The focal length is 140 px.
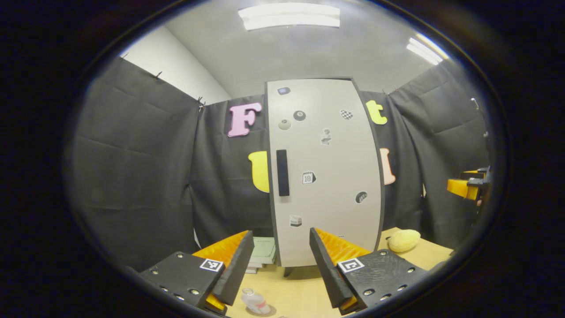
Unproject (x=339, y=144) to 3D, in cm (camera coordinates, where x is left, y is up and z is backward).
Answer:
(-20.4, 6.5, -47.0)

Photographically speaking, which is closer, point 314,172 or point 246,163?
point 314,172

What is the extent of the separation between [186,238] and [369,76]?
3617 mm

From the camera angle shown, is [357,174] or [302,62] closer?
[357,174]

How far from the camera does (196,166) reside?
102.1 cm

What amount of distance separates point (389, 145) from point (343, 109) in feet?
2.63

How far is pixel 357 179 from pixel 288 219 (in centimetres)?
28.7

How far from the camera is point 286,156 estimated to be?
48.8 cm

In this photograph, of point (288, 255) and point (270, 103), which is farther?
point (270, 103)

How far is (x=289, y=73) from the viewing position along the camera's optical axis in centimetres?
211.5

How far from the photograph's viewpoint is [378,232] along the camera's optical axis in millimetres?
382

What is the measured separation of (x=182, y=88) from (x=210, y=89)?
773 millimetres

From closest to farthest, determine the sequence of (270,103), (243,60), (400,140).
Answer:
(270,103), (400,140), (243,60)

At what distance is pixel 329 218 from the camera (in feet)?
1.41

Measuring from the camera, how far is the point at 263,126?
1.10m

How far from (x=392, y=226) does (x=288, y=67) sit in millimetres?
2839

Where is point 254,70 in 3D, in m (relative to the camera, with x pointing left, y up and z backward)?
(0.488, 1.839, -2.030)

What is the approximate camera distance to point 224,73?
1.98m

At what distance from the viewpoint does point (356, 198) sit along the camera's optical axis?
425 millimetres

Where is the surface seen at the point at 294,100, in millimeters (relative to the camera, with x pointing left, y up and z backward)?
(-51, 286, -535)

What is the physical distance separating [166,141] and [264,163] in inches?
31.44

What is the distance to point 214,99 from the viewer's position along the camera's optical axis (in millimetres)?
2102

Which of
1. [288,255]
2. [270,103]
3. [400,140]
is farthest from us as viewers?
[400,140]
